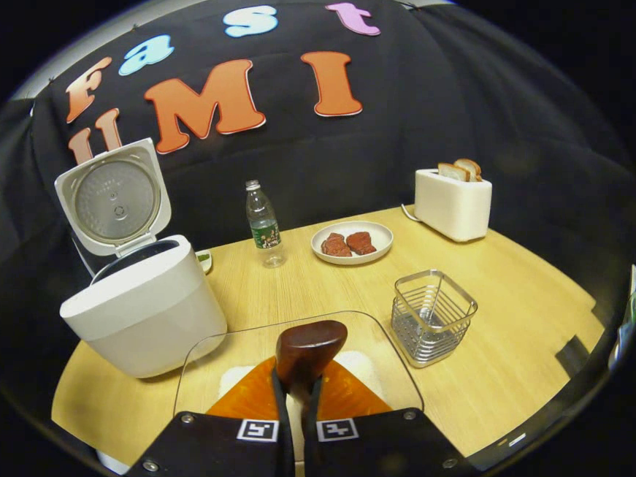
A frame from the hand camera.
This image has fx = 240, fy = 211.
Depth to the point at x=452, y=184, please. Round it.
roughly 44 centimeters
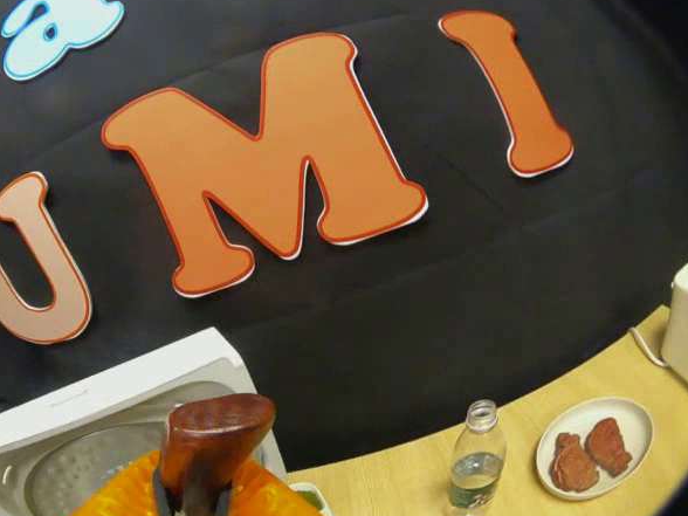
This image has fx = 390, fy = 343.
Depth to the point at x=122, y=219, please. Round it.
roughly 42 centimeters
